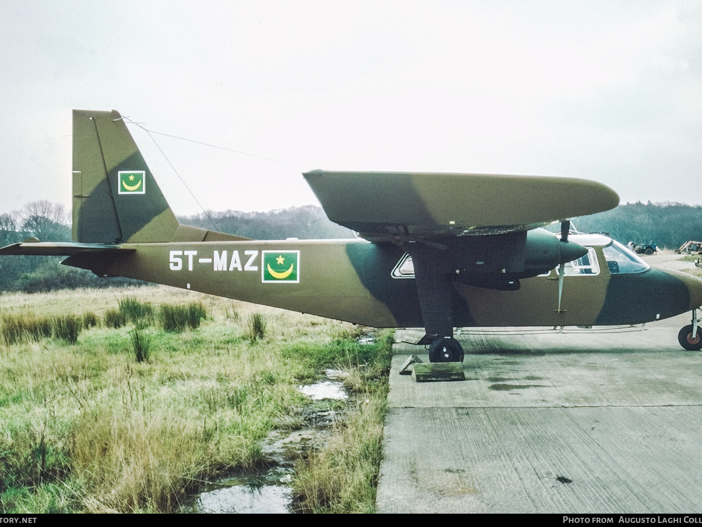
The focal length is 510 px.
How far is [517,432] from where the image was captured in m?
4.47

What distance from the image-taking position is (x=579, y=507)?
312 centimetres

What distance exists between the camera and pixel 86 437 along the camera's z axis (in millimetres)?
4477

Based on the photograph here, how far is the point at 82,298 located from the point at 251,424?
1402 cm

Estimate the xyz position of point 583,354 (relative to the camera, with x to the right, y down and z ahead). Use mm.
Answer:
(3632, 1421, 7941)

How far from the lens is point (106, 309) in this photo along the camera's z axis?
529 inches

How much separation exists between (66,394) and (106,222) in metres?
3.19

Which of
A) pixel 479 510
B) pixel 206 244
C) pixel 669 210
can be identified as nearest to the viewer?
pixel 479 510

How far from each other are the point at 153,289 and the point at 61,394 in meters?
15.9

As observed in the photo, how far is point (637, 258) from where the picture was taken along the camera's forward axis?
8288mm

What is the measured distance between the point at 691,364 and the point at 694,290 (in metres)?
1.62

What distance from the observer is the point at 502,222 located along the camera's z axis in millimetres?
5371

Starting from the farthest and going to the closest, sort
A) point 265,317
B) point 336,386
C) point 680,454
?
point 265,317
point 336,386
point 680,454

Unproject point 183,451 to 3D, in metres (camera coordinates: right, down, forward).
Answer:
(-1.39, 1.56, 4.23)

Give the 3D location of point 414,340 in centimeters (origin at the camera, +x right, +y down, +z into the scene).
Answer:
(100, 122, 801)

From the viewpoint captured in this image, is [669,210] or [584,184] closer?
[584,184]

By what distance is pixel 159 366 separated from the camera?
7907 millimetres

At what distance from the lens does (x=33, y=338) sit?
1009 cm

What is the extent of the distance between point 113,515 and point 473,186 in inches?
156

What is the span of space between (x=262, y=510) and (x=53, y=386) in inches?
184

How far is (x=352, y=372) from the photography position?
715 cm

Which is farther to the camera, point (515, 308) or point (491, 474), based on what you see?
point (515, 308)

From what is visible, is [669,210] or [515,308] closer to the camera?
[515,308]
